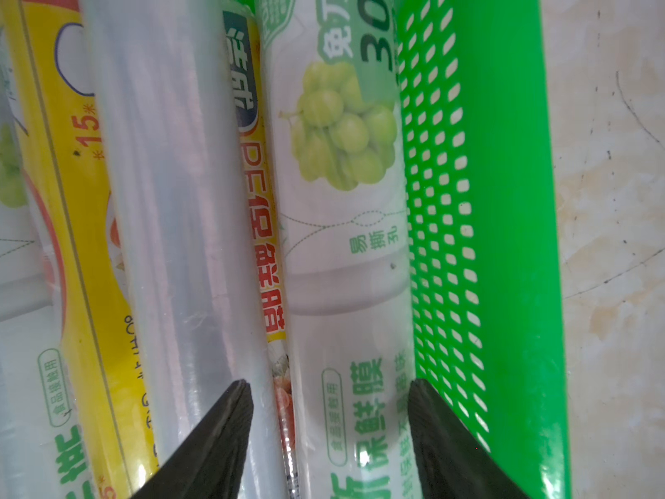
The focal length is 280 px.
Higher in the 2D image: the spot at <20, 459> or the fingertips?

The fingertips

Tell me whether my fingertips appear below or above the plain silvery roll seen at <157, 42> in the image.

Below

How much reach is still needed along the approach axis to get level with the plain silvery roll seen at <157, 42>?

0.034 meters

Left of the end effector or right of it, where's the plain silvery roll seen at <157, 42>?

Left

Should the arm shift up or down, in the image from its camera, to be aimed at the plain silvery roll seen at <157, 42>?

Up

